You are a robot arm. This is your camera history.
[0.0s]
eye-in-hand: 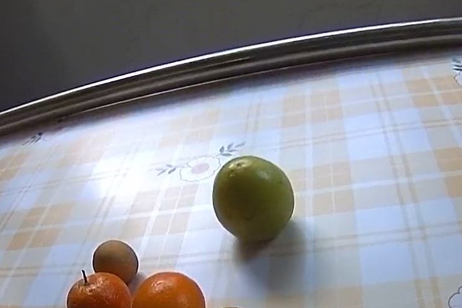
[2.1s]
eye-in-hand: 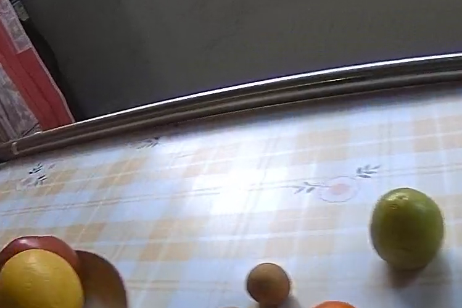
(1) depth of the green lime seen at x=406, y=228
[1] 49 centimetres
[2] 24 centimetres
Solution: [2]
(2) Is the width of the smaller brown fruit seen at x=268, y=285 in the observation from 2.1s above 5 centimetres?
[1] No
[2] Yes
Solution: [1]
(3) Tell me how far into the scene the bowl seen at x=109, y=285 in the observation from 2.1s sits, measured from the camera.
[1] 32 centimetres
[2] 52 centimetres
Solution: [1]
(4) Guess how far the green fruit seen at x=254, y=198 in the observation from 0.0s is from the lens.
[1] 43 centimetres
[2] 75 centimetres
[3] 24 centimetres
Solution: [3]
